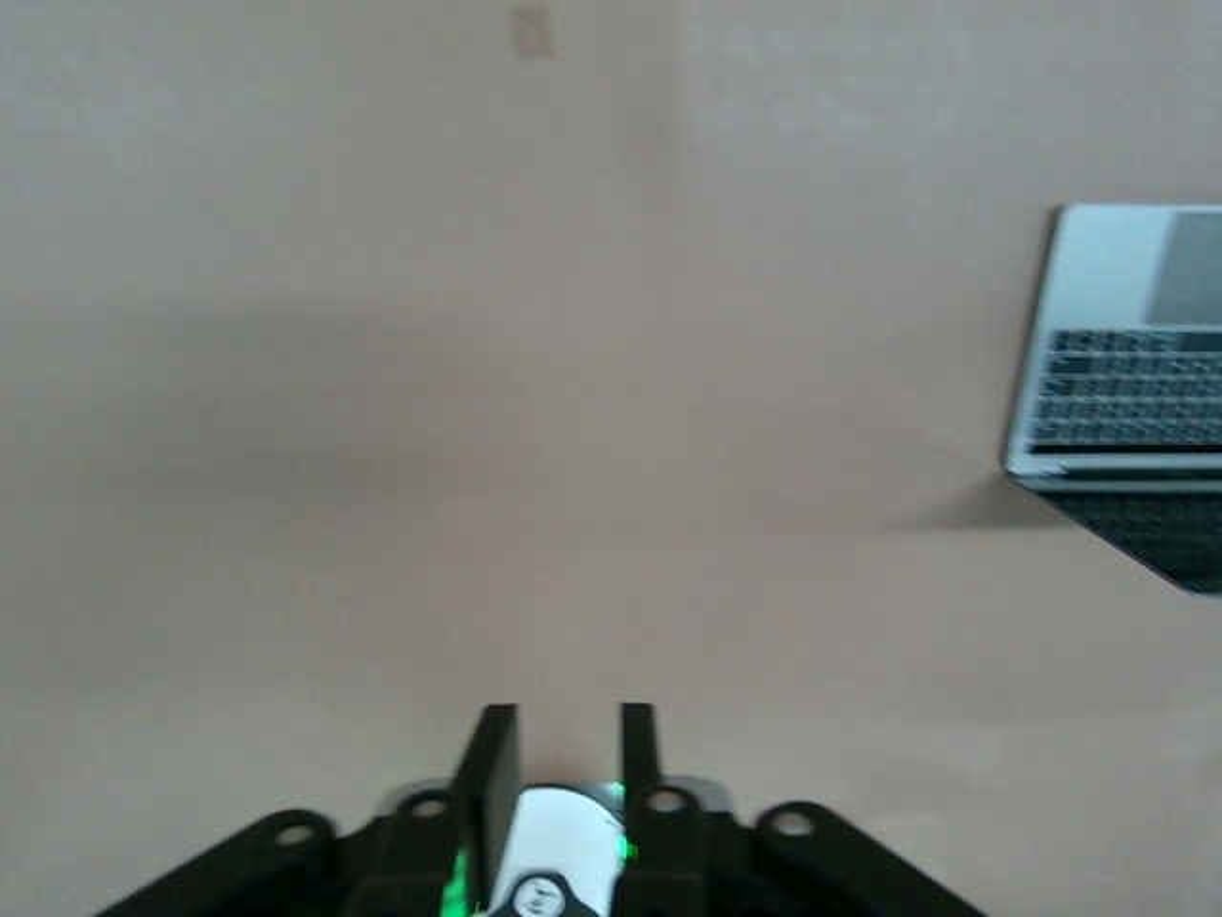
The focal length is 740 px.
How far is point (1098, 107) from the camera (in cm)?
51.2
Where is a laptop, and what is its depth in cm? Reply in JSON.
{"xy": [1137, 392], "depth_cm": 58.6}
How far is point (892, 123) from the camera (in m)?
0.510
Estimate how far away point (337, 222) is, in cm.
51.6
